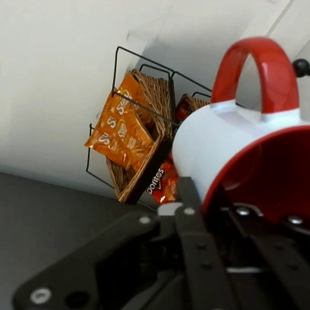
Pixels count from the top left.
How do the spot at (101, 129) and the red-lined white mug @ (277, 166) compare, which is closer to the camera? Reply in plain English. The red-lined white mug @ (277, 166) is nearer.
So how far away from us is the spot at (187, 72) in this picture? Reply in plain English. Close to 89.7 centimeters.
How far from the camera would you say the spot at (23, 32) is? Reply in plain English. 82.3 centimeters.
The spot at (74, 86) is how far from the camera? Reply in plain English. It's about 92.7 centimeters away.
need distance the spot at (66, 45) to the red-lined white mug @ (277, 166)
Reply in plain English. Straight line: 77.4 centimeters.
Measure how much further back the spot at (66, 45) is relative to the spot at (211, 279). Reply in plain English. Close to 76.6 centimeters.
